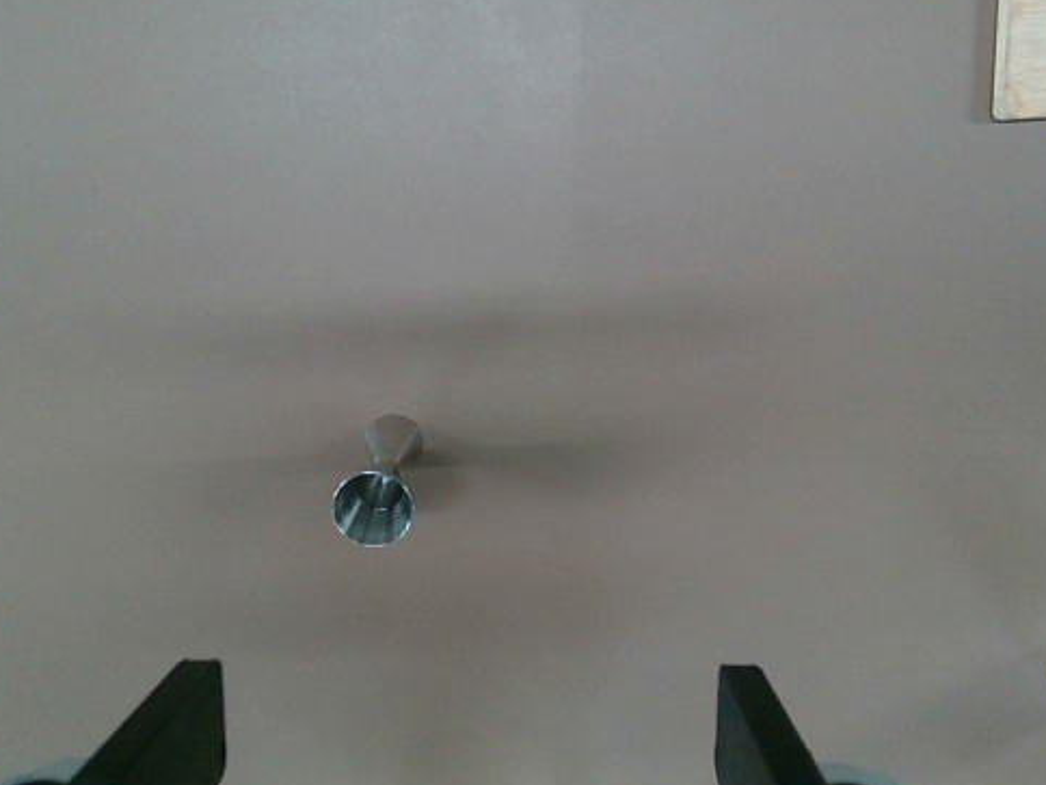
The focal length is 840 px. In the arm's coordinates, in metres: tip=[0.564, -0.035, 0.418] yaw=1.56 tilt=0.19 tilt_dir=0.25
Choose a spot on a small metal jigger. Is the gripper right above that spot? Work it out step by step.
Small metal jigger: pixel (379, 487)
Spot straight below the gripper: (480, 282)
Error right in the picture: about -0.063 m
Error up in the picture: about -0.101 m
Picture right, in the arm's axes = (cos(yaw), sin(yaw)) = (cos(1.56), sin(1.56)) = (0.011, 1.000)
Picture up, in the arm's axes = (-sin(yaw), cos(yaw)) = (-1.000, 0.011)
Move = error right * picture right + error up * picture up = -0.063 * (0.011, 1.000) + (-0.101) * (-1.000, 0.011) = (0.100, -0.064) m
Goal = tip + move = (0.564, -0.035) + (0.100, -0.064) = (0.664, -0.099) m
Length of the move = sqrt(0.100^2 + (-0.064)^2) = 0.119 m
Lined up (within 0.02 m)? 0.119 >= 0.02, so no
